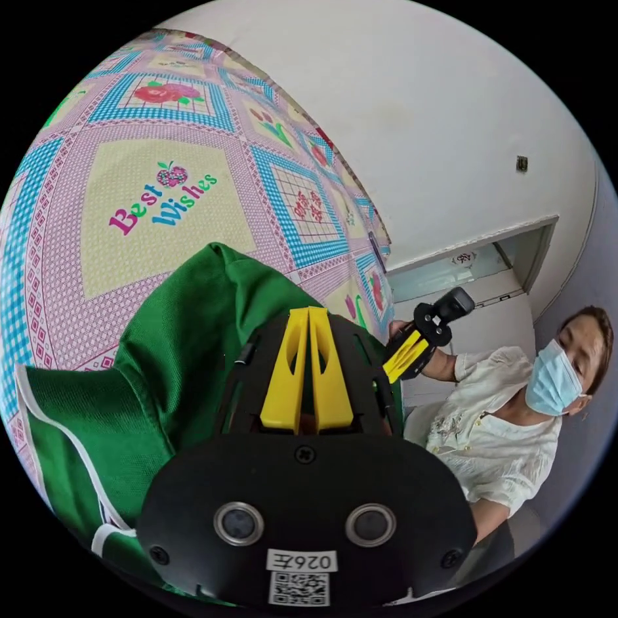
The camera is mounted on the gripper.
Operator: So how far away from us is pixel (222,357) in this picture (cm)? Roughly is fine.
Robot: 16
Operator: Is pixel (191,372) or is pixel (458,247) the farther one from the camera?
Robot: pixel (458,247)
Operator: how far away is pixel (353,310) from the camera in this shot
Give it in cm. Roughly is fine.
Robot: 43
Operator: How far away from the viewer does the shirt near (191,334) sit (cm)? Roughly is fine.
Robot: 13
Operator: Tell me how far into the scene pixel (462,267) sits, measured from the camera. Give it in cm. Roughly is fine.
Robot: 217
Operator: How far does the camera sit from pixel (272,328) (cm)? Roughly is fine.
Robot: 10
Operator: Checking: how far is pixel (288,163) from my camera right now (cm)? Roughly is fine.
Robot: 38
